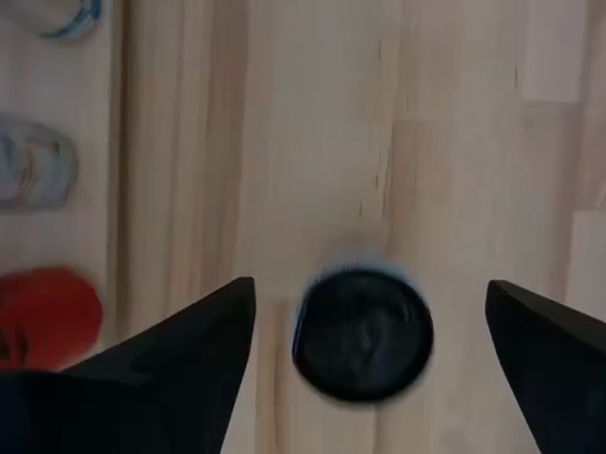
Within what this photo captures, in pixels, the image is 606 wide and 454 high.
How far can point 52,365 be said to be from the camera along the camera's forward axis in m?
0.232

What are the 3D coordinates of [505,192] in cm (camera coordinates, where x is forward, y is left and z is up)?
(28.9, -15.0, 2.6)

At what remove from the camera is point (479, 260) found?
29.4 centimetres

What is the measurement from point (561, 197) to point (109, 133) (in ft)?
1.039

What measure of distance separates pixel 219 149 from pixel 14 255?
0.148 m

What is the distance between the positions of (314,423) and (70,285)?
0.646ft

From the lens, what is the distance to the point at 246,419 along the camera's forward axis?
0.320m

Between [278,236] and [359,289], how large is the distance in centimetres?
16.2

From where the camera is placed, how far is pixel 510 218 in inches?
11.40

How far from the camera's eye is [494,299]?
0.102 meters

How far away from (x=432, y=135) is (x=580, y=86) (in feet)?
0.374

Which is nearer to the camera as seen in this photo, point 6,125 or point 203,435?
point 203,435

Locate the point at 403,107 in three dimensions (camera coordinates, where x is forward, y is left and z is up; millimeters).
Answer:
(293, -74, 87)

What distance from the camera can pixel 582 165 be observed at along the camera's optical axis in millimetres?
282

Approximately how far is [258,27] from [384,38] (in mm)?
92

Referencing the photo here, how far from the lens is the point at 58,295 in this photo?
0.806 feet

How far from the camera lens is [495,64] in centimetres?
28.4

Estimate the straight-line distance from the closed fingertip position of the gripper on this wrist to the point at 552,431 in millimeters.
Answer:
47

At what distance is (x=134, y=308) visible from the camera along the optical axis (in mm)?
323

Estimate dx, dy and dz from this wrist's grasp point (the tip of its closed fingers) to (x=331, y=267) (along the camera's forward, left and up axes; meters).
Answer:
(0.198, 0.000, -0.011)

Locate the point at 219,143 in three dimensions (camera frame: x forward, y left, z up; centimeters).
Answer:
(30.9, 6.1, 6.2)

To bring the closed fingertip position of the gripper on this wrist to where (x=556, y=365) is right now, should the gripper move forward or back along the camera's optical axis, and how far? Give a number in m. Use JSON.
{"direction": "back", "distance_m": 0.032}

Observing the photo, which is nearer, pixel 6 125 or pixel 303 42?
pixel 6 125

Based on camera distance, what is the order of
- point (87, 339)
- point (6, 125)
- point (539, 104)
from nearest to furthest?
point (6, 125), point (87, 339), point (539, 104)

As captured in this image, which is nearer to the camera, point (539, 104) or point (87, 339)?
point (87, 339)

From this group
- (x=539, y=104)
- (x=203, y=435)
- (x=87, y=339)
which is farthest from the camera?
(x=539, y=104)

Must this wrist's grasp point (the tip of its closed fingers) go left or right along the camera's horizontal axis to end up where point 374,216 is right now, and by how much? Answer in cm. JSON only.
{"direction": "right", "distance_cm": 3.2}
